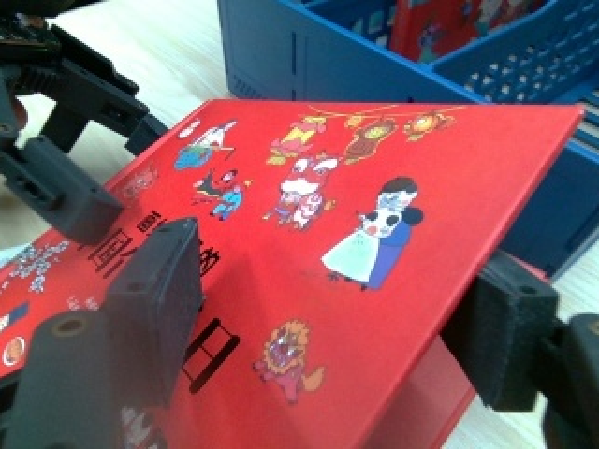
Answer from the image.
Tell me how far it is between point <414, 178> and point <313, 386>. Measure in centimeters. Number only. 5.2
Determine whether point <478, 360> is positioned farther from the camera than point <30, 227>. no
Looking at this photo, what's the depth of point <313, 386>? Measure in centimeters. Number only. 7.1
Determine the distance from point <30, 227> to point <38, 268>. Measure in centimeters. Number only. 7.2
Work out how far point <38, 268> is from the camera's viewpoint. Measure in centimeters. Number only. 17.1
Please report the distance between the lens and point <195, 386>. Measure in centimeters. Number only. 8.2
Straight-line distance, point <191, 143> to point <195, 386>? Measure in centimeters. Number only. 13.3
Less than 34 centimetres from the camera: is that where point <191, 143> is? yes
